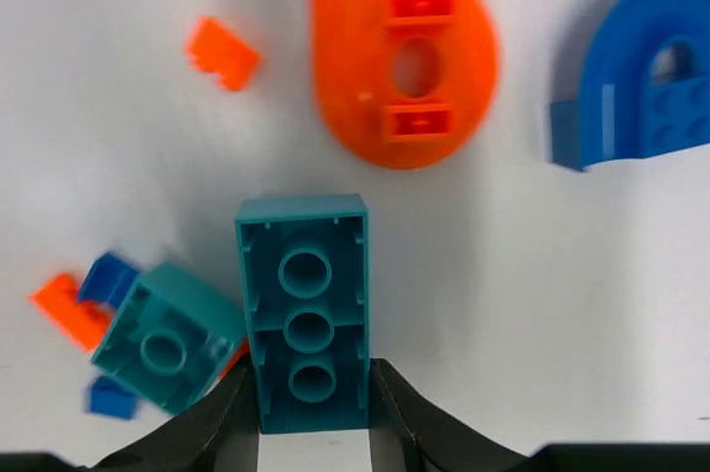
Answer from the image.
line length the small blue brick located at column 109, row 400 to the orange lego located at column 217, row 50: 0.111 m.
the orange lego located at column 217, row 50 actual length: 0.016 m.
the orange lego located at column 217, row 50 grip opening: 0.011 m.
farther from camera (the orange lego located at column 217, row 50 vs the small blue brick located at column 109, row 400): The small blue brick.
